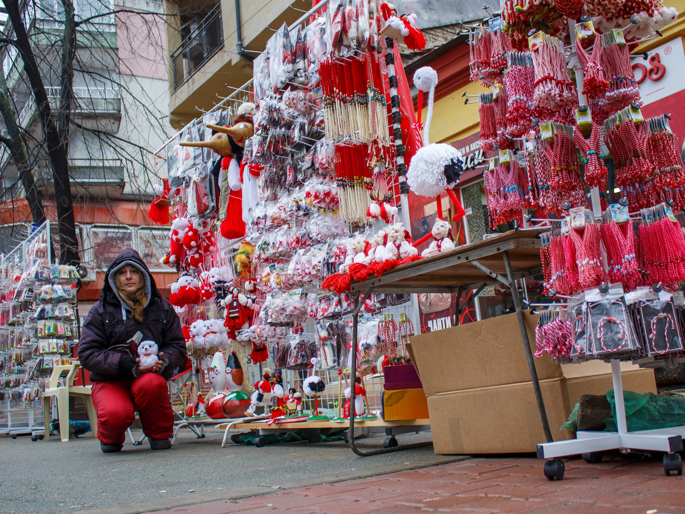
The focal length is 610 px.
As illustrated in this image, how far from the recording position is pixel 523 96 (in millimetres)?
2416

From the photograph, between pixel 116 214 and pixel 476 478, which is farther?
pixel 116 214

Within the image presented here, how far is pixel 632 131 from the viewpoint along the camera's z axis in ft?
7.27

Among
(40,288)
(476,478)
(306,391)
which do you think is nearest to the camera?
(476,478)

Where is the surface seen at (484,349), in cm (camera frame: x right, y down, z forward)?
(64, 42, 272)

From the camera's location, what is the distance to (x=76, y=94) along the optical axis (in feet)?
32.1

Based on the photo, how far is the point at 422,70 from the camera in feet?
12.2

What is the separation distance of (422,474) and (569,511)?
2.98 ft

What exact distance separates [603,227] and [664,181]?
27cm

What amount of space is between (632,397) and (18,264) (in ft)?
28.2

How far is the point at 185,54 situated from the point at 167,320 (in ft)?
29.3

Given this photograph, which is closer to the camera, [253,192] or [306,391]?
[306,391]

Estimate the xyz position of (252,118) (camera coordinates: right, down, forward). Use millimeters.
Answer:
(-776, -1199, 5240)

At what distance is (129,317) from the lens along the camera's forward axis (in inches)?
178

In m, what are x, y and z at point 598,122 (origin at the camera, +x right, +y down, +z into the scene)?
(1.04, -0.55, 2.46)

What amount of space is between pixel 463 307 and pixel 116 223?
12694 mm

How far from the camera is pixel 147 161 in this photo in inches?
541

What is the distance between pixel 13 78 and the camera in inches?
590

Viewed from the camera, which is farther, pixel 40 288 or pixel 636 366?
pixel 40 288

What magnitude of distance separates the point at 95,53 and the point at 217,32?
5.89 m

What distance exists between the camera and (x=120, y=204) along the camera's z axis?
15109 millimetres

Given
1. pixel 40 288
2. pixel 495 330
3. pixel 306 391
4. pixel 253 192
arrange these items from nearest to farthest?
pixel 495 330 → pixel 306 391 → pixel 253 192 → pixel 40 288

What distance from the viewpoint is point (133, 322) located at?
14.7 ft
